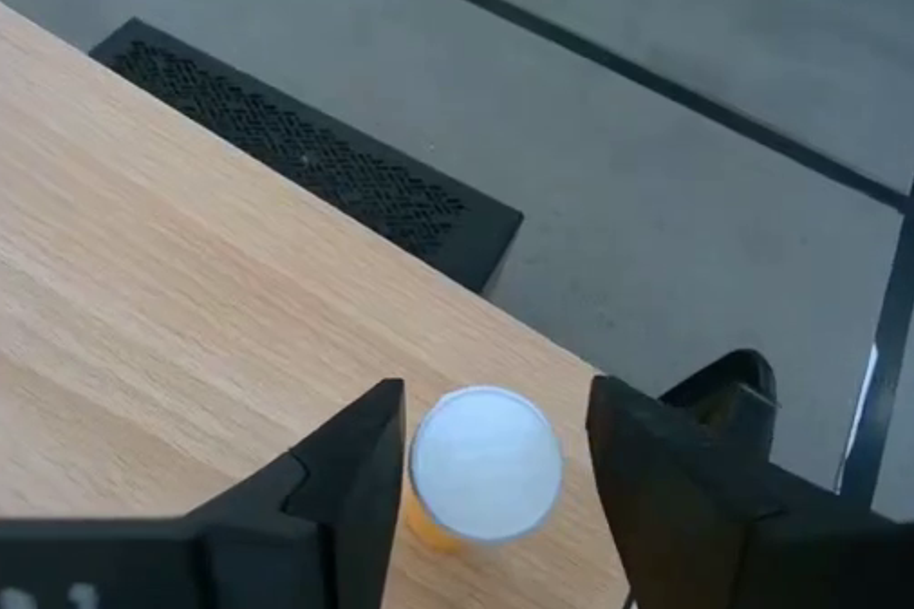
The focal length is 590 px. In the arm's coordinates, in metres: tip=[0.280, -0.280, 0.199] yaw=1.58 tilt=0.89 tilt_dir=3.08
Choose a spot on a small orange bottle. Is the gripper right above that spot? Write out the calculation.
Small orange bottle: pixel (484, 465)
Spot straight below the gripper: (499, 403)
Error right in the image ≈ -0.004 m
Error up in the image ≈ -0.013 m
Image right, in the arm's axes = (cos(yaw), sin(yaw)) = (cos(1.58), sin(1.58)) = (-0.009, 1.000)
Image up, in the arm's axes = (-sin(yaw), cos(yaw)) = (-1.000, -0.009)
Move = error right · image right + error up · image up = -0.004 · (-0.009, 1.000) + (-0.013) · (-1.000, -0.009) = (0.013, -0.004) m
Goal = tip + move = (0.280, -0.280) + (0.013, -0.004) = (0.293, -0.284) m
Length of the move = √(0.013² + (-0.004)²) = 0.014 m
Lined up (within 0.02 m)? 0.014 < 0.02, so yes
